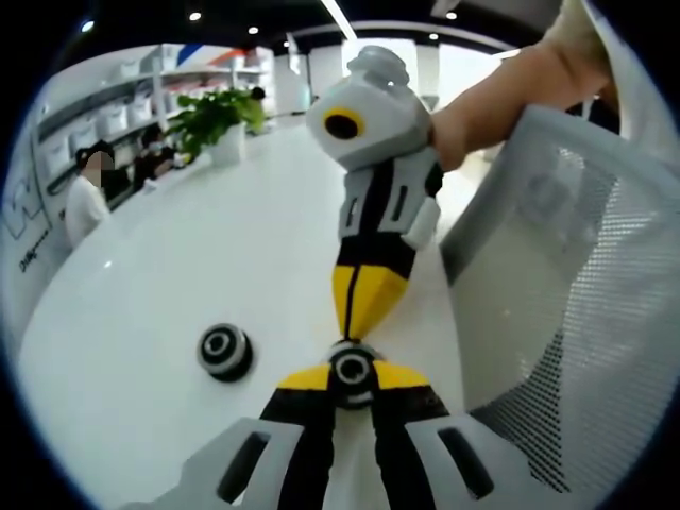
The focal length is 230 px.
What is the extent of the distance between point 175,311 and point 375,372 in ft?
0.674

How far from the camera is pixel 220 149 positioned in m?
0.617

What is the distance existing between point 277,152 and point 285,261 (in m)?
0.588

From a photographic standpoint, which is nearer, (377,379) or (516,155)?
(377,379)

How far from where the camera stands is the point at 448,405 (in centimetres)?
11.3

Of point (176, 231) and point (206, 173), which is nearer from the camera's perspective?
point (176, 231)

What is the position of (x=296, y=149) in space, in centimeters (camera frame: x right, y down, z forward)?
(-16.3, -36.7, 66.4)

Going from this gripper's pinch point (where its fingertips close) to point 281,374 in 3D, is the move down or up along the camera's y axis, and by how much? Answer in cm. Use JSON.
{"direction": "down", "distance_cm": 2.0}

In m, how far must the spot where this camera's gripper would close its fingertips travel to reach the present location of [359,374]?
0.010

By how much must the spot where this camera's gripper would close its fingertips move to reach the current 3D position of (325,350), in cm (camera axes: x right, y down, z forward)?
(-1.9, 0.5, 3.8)

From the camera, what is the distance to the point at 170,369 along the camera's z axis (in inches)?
5.21

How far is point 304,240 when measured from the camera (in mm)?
257

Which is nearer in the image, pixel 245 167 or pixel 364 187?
pixel 364 187

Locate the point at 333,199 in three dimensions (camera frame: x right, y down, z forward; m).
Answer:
(-0.021, -0.095, 0.338)

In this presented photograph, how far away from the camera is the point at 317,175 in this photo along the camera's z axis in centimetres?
43.2

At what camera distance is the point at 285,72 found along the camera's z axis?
3.423 meters

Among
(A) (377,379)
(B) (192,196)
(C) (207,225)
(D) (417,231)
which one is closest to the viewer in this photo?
(A) (377,379)

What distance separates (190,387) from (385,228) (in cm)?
18.5

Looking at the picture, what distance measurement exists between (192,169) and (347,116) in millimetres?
955

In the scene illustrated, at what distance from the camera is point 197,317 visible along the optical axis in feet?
0.580

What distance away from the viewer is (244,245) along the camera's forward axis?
259 millimetres

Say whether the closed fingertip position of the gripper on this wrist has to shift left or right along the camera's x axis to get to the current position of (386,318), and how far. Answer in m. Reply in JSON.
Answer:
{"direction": "right", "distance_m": 0.027}

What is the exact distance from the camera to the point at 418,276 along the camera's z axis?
20.3cm

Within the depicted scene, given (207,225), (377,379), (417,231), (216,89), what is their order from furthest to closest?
(216,89) > (207,225) > (417,231) > (377,379)

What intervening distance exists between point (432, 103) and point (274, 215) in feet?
2.773

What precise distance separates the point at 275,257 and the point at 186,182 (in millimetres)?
624

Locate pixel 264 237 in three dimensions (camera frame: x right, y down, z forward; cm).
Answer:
(-10.4, -3.0, 27.0)
